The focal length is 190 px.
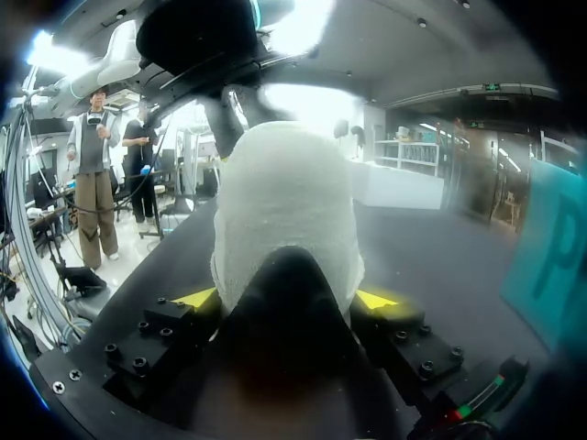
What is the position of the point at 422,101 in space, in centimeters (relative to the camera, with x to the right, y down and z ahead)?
(306.1, -274.7, 292.5)

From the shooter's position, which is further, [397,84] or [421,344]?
[397,84]

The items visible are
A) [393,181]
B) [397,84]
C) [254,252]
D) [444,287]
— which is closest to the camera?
[254,252]

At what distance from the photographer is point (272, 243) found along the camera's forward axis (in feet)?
0.255

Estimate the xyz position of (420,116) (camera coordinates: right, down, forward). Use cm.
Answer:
(351.5, -278.8, 363.2)

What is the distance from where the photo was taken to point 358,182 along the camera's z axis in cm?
47.9

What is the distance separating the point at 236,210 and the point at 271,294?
0.122ft

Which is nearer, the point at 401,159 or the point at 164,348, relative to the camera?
the point at 164,348

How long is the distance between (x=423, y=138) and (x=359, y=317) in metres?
3.947

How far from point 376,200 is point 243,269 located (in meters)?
0.435

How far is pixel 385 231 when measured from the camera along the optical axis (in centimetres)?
28.7

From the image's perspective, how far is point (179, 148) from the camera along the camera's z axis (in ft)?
5.769

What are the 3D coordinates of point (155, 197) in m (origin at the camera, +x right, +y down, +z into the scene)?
(-1.498, -0.286, 1.830)

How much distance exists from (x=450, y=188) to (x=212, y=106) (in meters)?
3.659

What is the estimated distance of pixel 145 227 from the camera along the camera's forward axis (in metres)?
2.038

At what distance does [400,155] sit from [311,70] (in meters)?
3.077

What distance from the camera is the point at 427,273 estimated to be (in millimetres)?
168

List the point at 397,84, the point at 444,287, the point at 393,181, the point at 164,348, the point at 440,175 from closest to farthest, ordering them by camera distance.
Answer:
1. the point at 164,348
2. the point at 444,287
3. the point at 393,181
4. the point at 440,175
5. the point at 397,84

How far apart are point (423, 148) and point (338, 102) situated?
2577 mm

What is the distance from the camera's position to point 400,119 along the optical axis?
413.8cm

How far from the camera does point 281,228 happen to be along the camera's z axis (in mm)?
78

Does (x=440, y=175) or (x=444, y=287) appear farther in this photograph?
(x=440, y=175)

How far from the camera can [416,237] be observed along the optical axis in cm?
26.1
